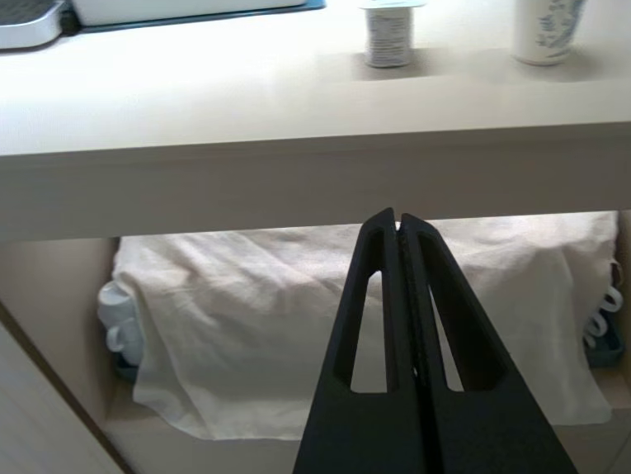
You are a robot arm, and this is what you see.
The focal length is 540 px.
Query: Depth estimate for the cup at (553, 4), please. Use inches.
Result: 18.4 inches.
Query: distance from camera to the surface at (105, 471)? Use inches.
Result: 34.5 inches.
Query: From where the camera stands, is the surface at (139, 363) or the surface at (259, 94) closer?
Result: The surface at (259, 94).
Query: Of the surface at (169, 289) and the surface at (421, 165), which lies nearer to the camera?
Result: The surface at (421, 165).
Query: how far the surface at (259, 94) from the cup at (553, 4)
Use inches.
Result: 10.9 inches.
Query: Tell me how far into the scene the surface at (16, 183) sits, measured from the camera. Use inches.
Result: 19.4 inches.
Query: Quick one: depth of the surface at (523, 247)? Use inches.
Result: 28.1 inches.
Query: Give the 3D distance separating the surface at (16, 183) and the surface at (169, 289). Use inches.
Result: 12.8 inches.
